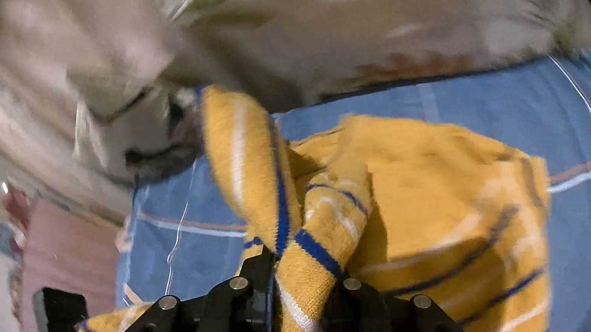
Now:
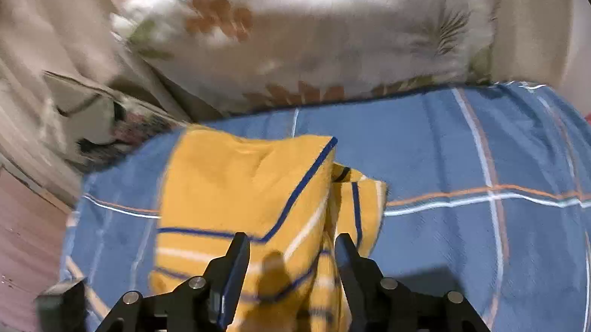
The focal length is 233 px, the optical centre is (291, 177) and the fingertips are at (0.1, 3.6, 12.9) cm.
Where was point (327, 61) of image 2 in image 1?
[460, 27]
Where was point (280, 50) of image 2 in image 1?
[419, 10]
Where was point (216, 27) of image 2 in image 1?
out of view
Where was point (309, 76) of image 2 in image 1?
[439, 43]
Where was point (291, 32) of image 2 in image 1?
out of view
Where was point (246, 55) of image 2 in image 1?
[377, 14]
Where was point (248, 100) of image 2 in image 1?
[361, 75]
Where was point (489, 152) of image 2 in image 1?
out of view
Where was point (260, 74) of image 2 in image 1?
[388, 39]
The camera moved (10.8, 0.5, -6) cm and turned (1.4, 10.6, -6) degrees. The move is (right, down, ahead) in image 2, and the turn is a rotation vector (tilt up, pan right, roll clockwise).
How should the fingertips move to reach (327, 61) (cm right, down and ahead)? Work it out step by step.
Same point in image 1: (460, 27)
Lens distortion: too large to triangulate
Depth by eye: about 23.2 cm
Right of the camera: about 3.9 cm
Down from the camera: about -12.8 cm
Offset = (right, down, depth) - fingertips = (3.9, -12.8, 23.2) - (0.1, 3.6, 12.9) = (3.8, -16.4, 10.3) cm
Between the fingers? no
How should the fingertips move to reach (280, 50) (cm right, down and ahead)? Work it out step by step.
Same point in image 1: (419, 10)
Lens distortion: too large to triangulate
Depth by eye: about 22.1 cm
Right of the camera: about -1.2 cm
Down from the camera: about -13.4 cm
Offset = (right, down, depth) - fingertips = (-1.2, -13.4, 22.1) - (0.1, 3.6, 12.9) = (-1.3, -17.0, 9.2) cm
Between the fingers? no
